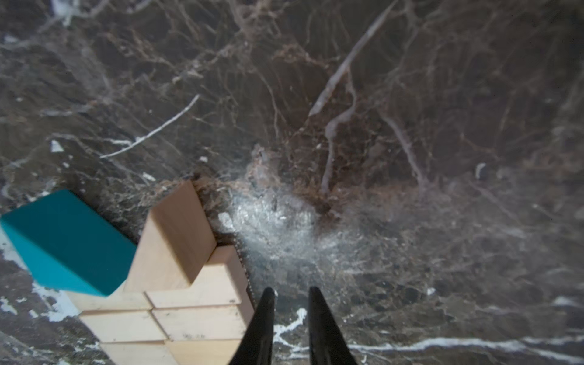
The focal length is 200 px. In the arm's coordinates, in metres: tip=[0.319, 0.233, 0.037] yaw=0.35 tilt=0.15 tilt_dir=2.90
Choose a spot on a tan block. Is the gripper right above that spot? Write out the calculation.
Tan block: pixel (134, 326)
Going straight down, the gripper lands at: (297, 258)
Offset right in the picture ~ -0.114 m
Offset up in the picture ~ -0.058 m
Picture right, in the arm's axes = (cos(yaw), sin(yaw)) = (cos(0.35), sin(0.35)) = (0.939, 0.343)
Picture up, in the arm's axes = (-sin(yaw), cos(yaw)) = (-0.343, 0.939)
Move = offset right * picture right + offset up * picture up = -0.114 * (0.939, 0.343) + (-0.058) * (-0.343, 0.939) = (-0.087, -0.094) m
Goal = tip + move = (0.319, 0.233) + (-0.087, -0.094) = (0.232, 0.139) m
Distance to move = sqrt((-0.087)**2 + (-0.094)**2) = 0.128 m
Lined up (within 0.02 m)? 0.128 >= 0.02, so no
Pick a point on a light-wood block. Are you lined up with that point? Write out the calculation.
Light-wood block: pixel (177, 244)
Going straight down, the gripper lands at: (297, 258)
Offset right in the picture ~ -0.051 m
Offset up in the picture ~ 0.025 m
Picture right, in the arm's axes = (cos(yaw), sin(yaw)) = (cos(0.35), sin(0.35)) = (0.939, 0.343)
Picture up, in the arm's axes = (-sin(yaw), cos(yaw)) = (-0.343, 0.939)
Move = offset right * picture right + offset up * picture up = -0.051 * (0.939, 0.343) + 0.025 * (-0.343, 0.939) = (-0.056, 0.006) m
Goal = tip + move = (0.319, 0.233) + (-0.056, 0.006) = (0.263, 0.239) m
Distance to move = sqrt((-0.056)**2 + 0.006**2) = 0.056 m
Lined up (within 0.02 m)? 0.056 >= 0.02, so no
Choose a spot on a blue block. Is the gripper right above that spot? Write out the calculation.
Blue block: pixel (76, 254)
Going straight down, the gripper lands at: (297, 258)
Offset right in the picture ~ -0.113 m
Offset up in the picture ~ 0.010 m
Picture right, in the arm's axes = (cos(yaw), sin(yaw)) = (cos(0.35), sin(0.35)) = (0.939, 0.343)
Picture up, in the arm's axes = (-sin(yaw), cos(yaw)) = (-0.343, 0.939)
Move = offset right * picture right + offset up * picture up = -0.113 * (0.939, 0.343) + 0.010 * (-0.343, 0.939) = (-0.110, -0.029) m
Goal = tip + move = (0.319, 0.233) + (-0.110, -0.029) = (0.209, 0.204) m
Distance to move = sqrt((-0.110)**2 + (-0.029)**2) = 0.114 m
Lined up (within 0.02 m)? 0.114 >= 0.02, so no
